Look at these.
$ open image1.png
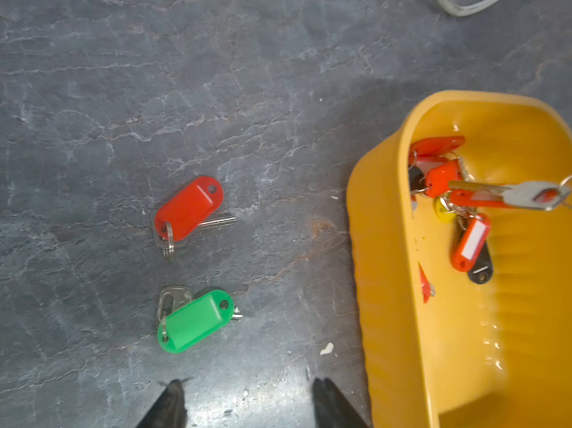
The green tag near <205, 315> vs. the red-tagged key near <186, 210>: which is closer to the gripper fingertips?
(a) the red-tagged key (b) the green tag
(b)
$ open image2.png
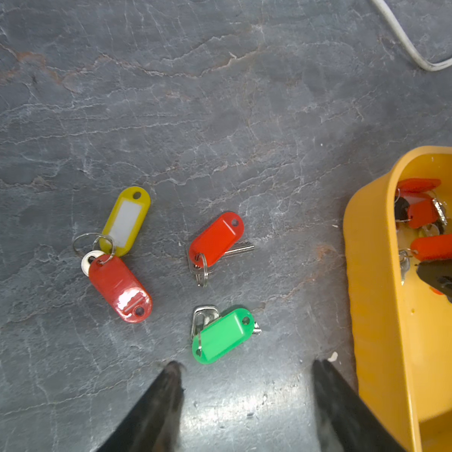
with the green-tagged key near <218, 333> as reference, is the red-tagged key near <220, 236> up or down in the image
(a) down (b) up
(b)
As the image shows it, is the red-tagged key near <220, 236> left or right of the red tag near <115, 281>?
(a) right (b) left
(a)
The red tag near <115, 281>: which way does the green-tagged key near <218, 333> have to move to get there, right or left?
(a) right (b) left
(b)
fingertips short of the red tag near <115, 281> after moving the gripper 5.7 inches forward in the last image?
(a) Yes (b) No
(b)
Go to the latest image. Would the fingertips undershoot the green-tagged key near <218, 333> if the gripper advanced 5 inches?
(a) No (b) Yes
(a)
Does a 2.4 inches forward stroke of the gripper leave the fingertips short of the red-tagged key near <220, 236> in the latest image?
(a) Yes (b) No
(a)
